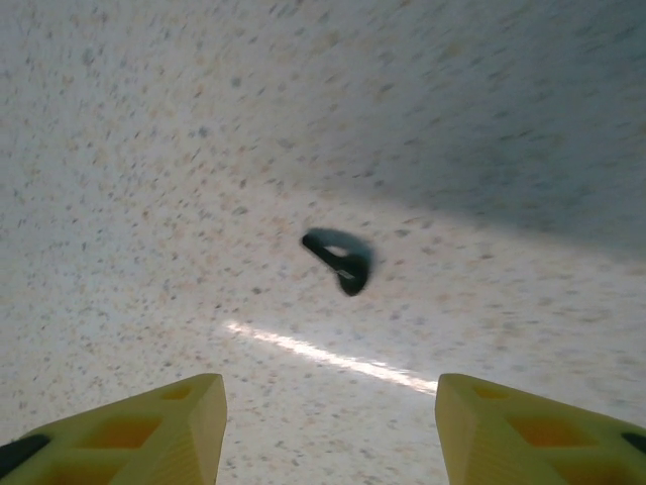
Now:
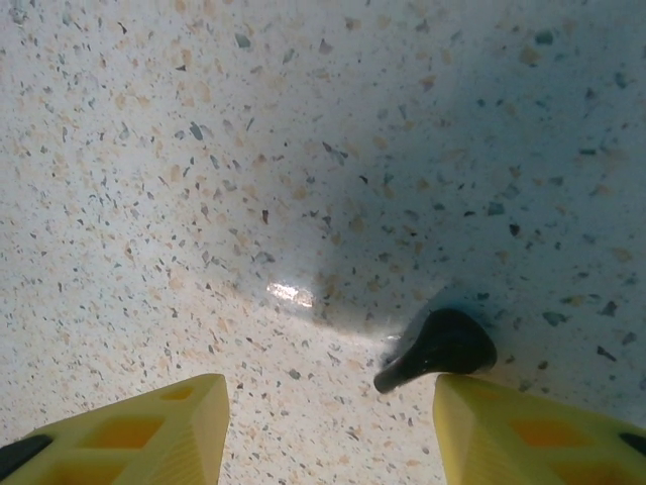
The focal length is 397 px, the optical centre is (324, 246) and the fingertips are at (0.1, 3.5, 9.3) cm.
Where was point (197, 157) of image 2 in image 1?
[202, 147]
